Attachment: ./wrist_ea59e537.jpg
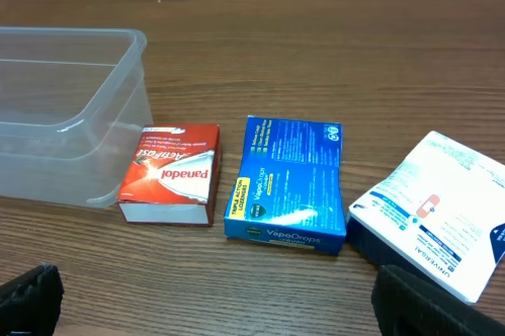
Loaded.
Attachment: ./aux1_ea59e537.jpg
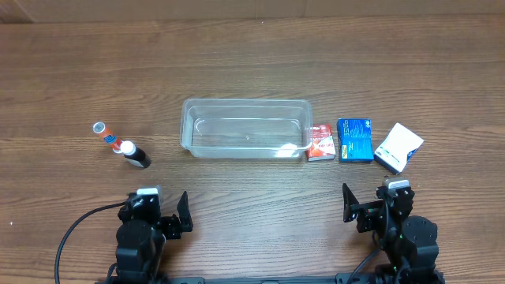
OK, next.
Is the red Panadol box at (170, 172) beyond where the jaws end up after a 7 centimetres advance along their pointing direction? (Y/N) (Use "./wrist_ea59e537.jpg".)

Y.

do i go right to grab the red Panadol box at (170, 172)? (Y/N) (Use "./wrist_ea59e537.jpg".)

N.

